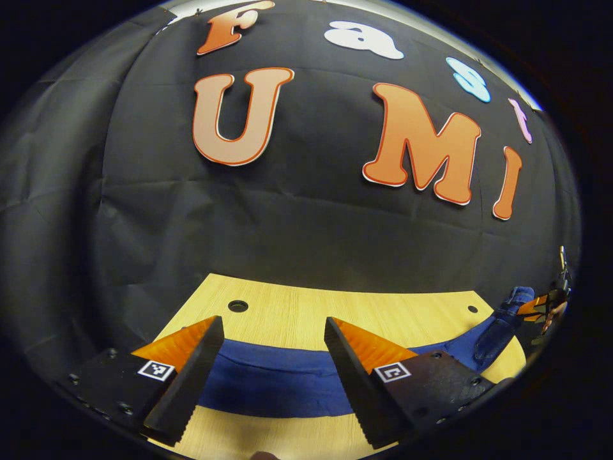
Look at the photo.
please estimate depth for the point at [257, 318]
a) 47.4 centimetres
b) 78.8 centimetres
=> a
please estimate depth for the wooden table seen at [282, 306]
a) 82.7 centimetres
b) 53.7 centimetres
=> b
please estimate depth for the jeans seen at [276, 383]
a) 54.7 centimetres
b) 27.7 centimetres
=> b
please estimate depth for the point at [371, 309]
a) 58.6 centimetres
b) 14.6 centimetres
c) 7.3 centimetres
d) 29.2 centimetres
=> a
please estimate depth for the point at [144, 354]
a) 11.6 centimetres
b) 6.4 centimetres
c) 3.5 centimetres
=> b
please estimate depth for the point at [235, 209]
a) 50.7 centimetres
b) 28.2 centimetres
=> a
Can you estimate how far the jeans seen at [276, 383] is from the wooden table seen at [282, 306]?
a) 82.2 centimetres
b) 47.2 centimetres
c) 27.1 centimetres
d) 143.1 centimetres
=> c
